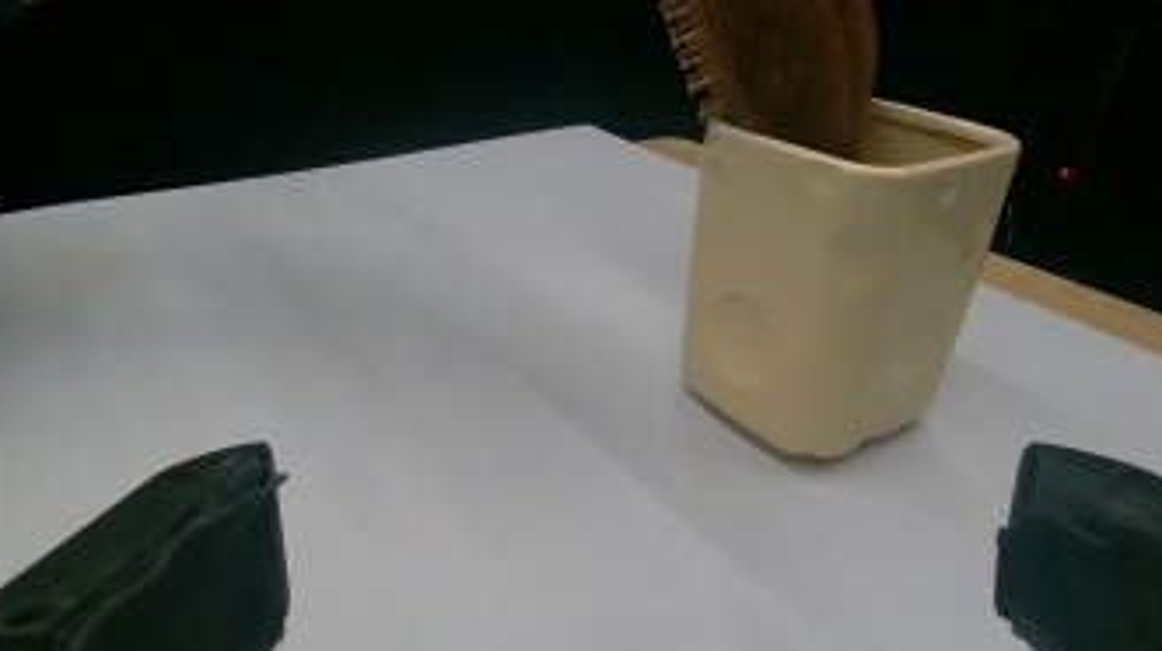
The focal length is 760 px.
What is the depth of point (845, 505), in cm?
26.1
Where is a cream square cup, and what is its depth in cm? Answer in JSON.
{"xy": [838, 243], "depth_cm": 22.6}
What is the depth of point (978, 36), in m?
1.471
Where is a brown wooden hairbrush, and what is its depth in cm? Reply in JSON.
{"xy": [775, 57], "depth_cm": 24.0}
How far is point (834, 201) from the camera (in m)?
0.221
